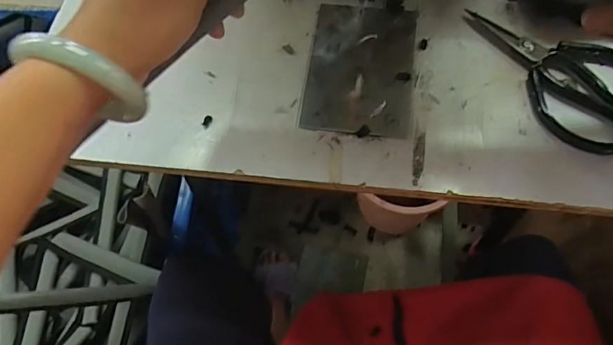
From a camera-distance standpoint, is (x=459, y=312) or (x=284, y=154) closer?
(x=284, y=154)

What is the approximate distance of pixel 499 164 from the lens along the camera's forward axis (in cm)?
35.7

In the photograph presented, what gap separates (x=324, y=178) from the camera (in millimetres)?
364

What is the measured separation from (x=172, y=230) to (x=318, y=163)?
34.4 cm

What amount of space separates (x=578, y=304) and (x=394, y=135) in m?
0.284

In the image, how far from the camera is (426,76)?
1.304 feet

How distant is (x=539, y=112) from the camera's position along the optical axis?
1.227 ft

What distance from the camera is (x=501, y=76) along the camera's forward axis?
39.2 cm

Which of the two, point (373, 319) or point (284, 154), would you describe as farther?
point (373, 319)

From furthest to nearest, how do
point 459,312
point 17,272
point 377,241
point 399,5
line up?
point 377,241, point 17,272, point 459,312, point 399,5

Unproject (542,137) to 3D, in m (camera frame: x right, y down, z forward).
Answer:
(0.195, -0.028, 0.364)

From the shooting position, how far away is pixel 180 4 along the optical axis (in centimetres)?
25.1

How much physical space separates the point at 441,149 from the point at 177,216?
0.413 meters

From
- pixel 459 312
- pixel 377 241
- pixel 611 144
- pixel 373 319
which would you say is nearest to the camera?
pixel 611 144

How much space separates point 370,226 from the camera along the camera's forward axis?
3.370ft

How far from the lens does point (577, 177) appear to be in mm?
349

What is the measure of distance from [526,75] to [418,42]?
99mm

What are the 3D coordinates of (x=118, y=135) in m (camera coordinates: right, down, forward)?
(-0.158, -0.031, 0.389)

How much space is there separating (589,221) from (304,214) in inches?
23.60

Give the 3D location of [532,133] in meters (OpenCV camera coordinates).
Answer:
(0.187, -0.032, 0.366)

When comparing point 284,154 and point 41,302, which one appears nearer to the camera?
point 284,154

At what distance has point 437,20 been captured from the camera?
423mm

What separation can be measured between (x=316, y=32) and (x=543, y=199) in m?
0.247
